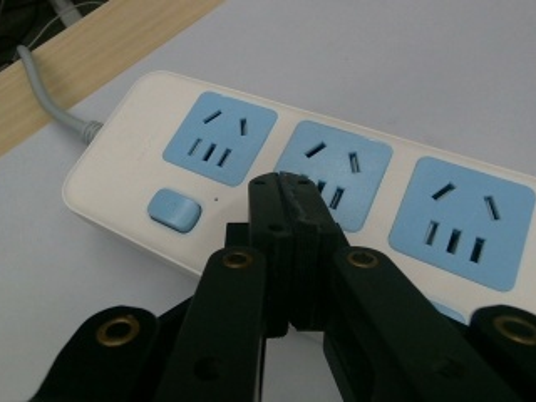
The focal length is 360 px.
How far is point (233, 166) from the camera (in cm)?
12.9
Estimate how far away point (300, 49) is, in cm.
18.8
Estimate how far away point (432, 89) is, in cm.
16.4
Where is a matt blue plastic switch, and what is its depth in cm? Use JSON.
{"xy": [173, 208], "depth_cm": 12.3}
